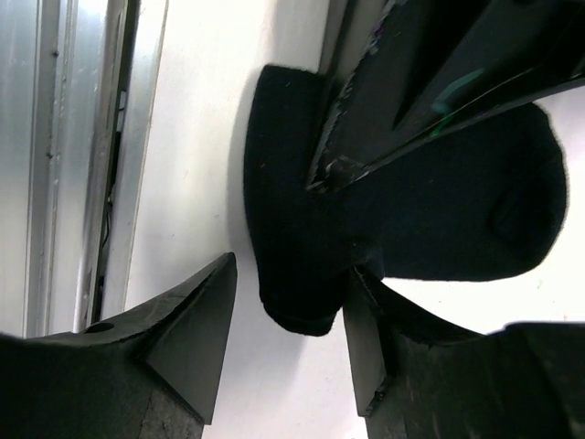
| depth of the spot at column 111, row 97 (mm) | 124 |
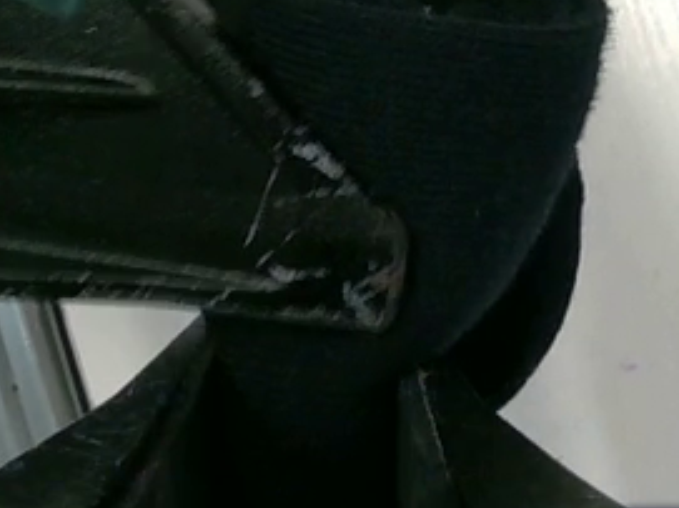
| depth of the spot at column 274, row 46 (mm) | 105 |
